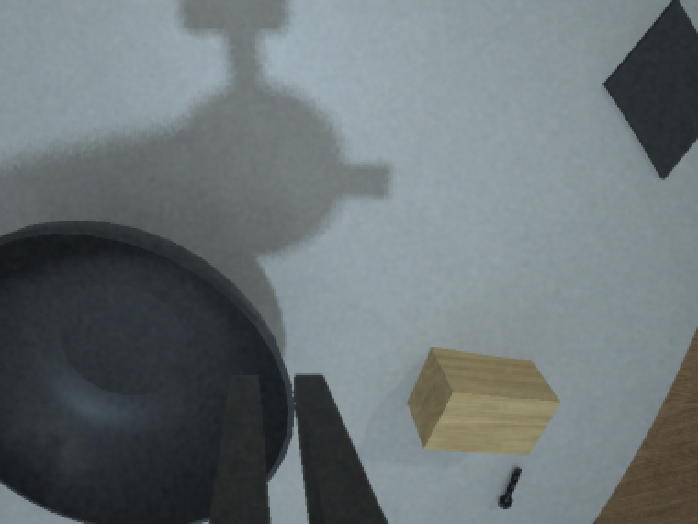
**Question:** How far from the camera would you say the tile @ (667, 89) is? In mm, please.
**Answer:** 266 millimetres or so.

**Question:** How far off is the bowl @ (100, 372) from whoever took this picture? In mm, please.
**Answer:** About 283 millimetres from the camera.

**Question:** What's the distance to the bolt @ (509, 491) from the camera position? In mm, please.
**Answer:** Maybe 376 millimetres.

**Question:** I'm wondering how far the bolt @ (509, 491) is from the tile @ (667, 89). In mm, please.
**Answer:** It's about 297 millimetres.

